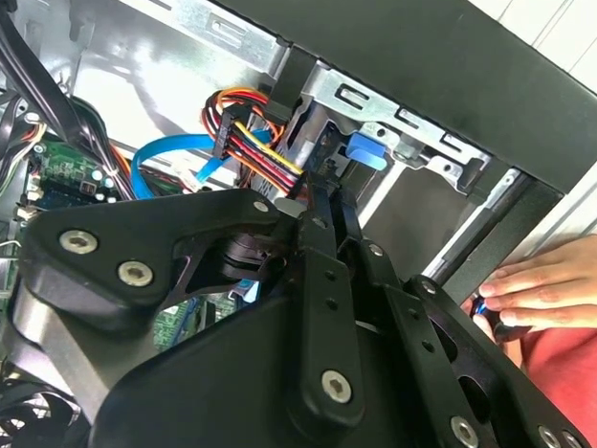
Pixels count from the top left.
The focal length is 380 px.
### depth from camera for the point at column 71, row 76
Roughly is fine.
22 cm

### Tell me the distance from the viewpoint to the point at column 48, row 133. Roughly is fine.
28 cm

### What's the distance to the point at column 540, row 413 from the camera position? Roughly is fine.
8 cm

